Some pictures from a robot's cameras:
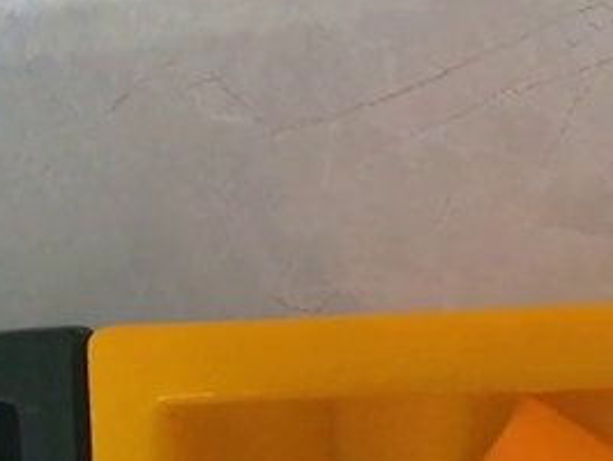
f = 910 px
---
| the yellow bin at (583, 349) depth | 10 cm |
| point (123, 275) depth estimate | 21 cm |
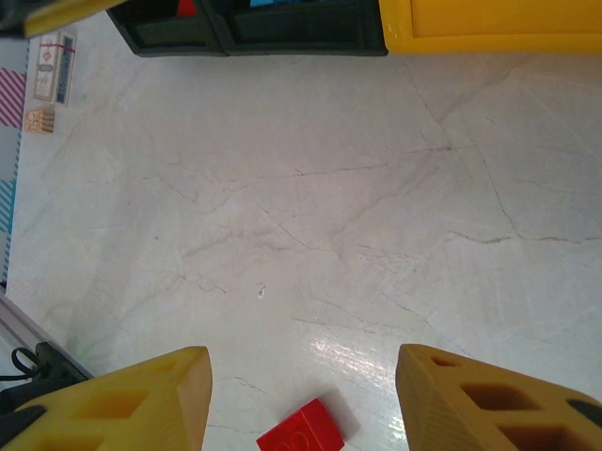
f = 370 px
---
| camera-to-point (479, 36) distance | 16 cm |
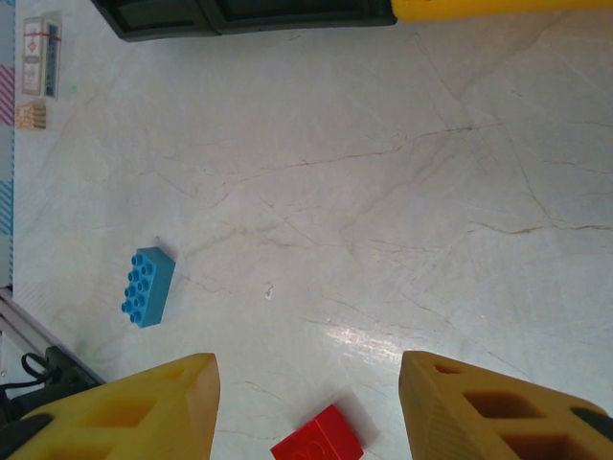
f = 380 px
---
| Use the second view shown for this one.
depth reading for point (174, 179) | 34 cm |
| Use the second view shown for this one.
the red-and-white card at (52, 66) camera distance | 45 cm |
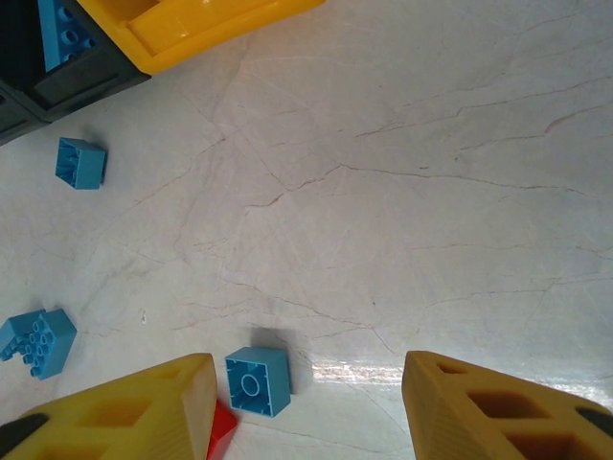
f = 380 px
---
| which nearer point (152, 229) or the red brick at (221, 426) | The red brick at (221, 426) |
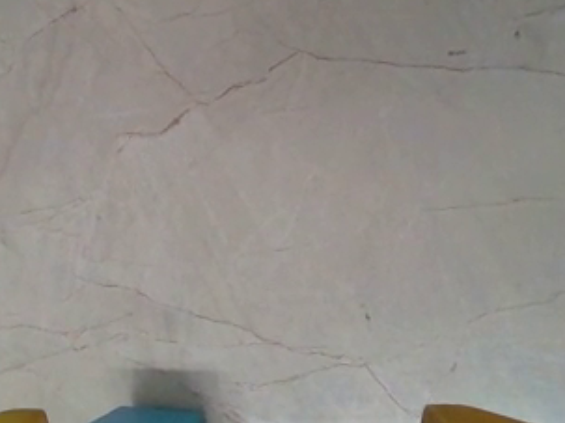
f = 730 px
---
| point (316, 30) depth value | 20 cm |
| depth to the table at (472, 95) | 18 cm |
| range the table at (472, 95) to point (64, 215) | 14 cm |
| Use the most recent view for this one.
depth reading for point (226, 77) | 21 cm |
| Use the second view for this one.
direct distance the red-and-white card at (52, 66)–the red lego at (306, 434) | 50 cm |
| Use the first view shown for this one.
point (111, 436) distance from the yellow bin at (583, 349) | 6 cm |
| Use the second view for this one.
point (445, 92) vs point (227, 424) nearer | Point (445, 92) |
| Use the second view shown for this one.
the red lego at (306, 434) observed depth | 22 cm |
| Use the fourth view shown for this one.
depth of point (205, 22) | 19 cm |
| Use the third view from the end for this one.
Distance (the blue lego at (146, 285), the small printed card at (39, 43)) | 33 cm |
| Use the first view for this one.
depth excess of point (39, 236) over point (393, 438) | 4 cm |
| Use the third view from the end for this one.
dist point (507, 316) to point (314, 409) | 13 cm |
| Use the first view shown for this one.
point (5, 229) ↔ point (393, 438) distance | 10 cm |
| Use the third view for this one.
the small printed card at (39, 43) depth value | 43 cm |
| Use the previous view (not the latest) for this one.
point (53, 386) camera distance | 39 cm |
